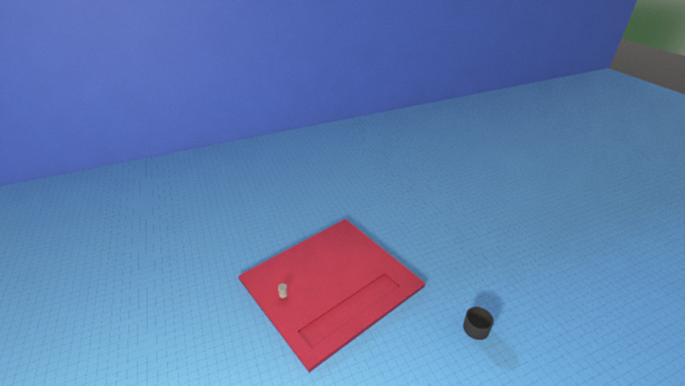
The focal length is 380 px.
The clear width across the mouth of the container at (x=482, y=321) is 3 centimetres.
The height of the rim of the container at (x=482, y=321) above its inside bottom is 2 centimetres.
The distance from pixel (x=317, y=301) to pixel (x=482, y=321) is 23 centimetres.
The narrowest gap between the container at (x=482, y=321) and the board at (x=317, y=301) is 7 centimetres.
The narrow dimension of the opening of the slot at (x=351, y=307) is 3 centimetres.
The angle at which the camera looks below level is 37 deg.
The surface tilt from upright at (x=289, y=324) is 90 deg.
